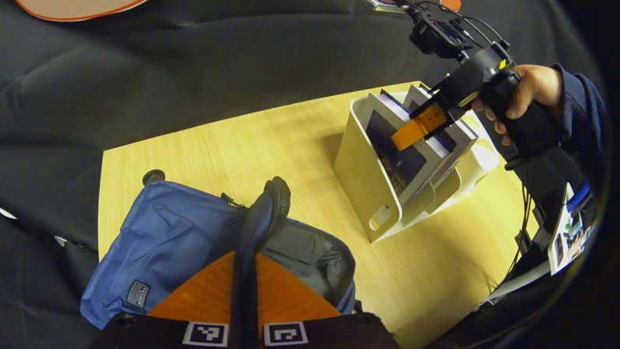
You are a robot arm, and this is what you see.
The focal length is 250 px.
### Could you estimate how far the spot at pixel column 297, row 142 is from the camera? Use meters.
0.616 meters

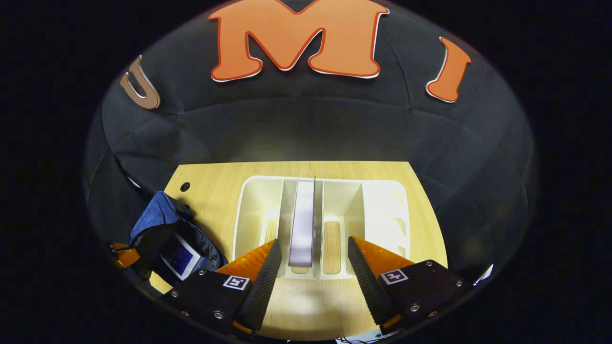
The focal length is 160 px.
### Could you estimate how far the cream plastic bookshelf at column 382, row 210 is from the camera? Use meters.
0.275 meters

